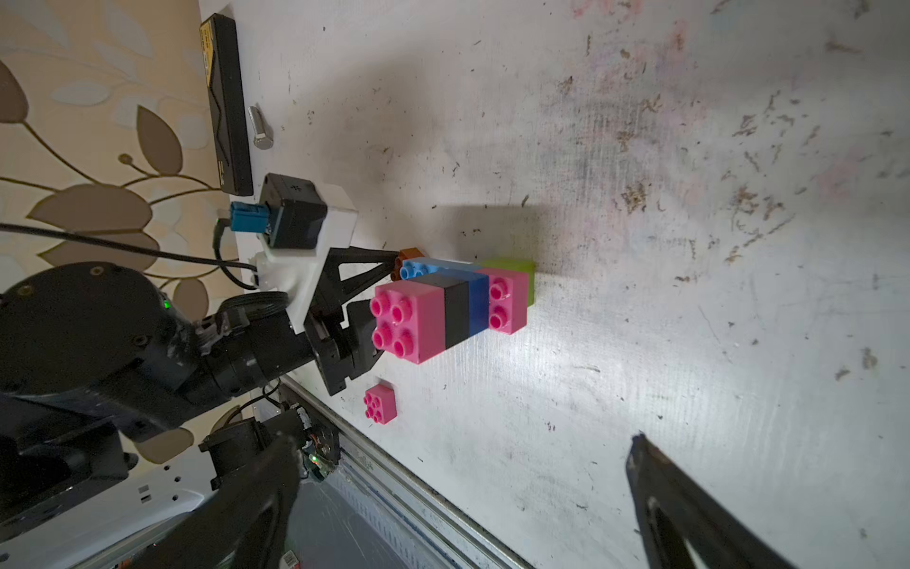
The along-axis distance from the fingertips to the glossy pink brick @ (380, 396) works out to 0.202 meters.
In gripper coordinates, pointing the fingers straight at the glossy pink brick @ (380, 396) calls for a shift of 0.095 meters left and 0.183 meters down.
